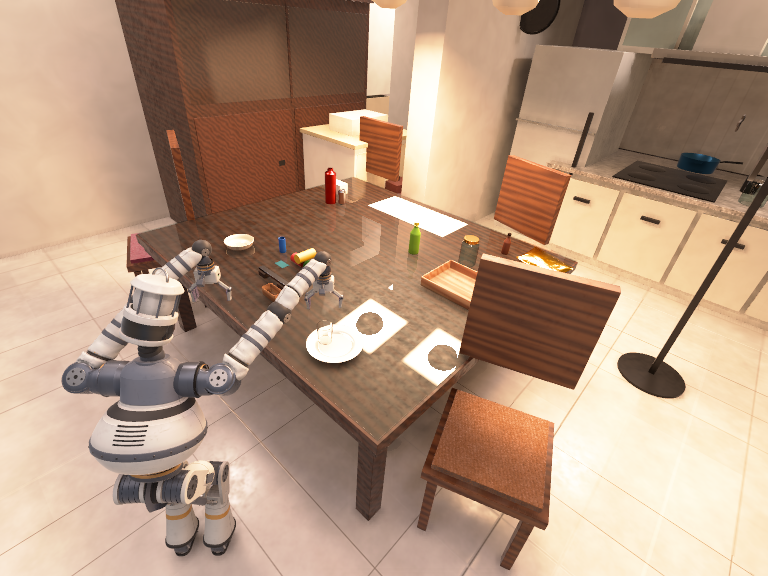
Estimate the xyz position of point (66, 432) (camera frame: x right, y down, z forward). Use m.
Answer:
(-1.782, 0.811, 2.199)

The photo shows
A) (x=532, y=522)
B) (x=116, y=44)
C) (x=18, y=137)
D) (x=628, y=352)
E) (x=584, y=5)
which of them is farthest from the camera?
(x=584, y=5)

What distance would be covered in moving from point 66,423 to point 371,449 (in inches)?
77.35

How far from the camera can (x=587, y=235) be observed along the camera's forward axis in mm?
4134

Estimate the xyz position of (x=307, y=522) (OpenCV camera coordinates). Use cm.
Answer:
(-36.8, 112.9, 188.6)

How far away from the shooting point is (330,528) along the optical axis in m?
1.87

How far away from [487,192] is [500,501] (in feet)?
13.34

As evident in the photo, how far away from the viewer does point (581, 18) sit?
15.747 ft

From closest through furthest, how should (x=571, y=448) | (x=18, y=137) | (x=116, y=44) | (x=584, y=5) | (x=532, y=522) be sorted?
(x=532, y=522) → (x=571, y=448) → (x=18, y=137) → (x=116, y=44) → (x=584, y=5)

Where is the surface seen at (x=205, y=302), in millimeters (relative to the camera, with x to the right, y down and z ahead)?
(-954, 77, 2093)

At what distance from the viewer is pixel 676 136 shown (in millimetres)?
4403

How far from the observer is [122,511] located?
1.87 meters

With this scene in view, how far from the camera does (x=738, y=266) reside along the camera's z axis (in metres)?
3.38

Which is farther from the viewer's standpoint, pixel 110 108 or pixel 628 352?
pixel 110 108

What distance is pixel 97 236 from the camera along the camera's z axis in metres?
4.08

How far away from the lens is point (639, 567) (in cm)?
181.5

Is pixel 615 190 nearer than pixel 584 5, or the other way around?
pixel 615 190

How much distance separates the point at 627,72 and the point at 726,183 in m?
1.48

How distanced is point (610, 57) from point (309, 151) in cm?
298.5

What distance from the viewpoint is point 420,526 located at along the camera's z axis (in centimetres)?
187.9

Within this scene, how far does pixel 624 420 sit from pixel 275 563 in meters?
2.21

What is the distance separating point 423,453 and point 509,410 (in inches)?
25.11

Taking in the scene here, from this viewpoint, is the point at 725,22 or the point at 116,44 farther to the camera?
the point at 116,44
